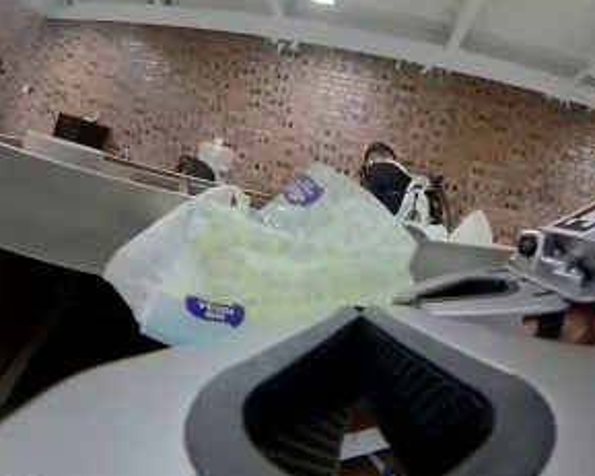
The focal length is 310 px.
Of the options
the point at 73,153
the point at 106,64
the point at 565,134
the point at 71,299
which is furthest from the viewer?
the point at 106,64

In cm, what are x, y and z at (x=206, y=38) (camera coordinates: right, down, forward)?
(-92.7, -185.1, 253.4)

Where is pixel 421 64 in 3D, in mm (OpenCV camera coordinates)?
(1029, -1423, 2184)

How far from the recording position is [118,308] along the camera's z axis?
61.9 centimetres

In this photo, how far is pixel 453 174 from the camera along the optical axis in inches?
86.88

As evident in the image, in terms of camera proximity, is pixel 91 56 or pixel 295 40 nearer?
pixel 295 40

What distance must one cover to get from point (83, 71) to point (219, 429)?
4036 millimetres

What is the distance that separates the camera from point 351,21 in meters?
2.289

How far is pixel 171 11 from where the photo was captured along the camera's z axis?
256.5 cm

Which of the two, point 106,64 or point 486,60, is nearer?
point 486,60

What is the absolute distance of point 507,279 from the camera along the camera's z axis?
0.662 feet

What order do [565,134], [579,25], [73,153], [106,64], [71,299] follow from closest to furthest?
[73,153]
[71,299]
[579,25]
[565,134]
[106,64]

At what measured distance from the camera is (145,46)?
2.641 metres

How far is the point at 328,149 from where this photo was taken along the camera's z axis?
7.873 ft

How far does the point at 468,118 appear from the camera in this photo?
2.145 metres

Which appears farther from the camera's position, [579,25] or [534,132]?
[534,132]

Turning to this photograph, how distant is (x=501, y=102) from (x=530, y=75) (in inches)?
16.46

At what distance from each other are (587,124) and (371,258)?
3.161 m

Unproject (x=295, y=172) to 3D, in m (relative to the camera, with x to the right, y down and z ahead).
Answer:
(-0.022, -0.525, 2.464)

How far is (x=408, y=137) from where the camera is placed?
2257 mm

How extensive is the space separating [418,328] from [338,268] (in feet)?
0.246

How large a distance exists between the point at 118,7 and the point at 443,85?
3581mm

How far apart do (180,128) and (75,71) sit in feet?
5.573
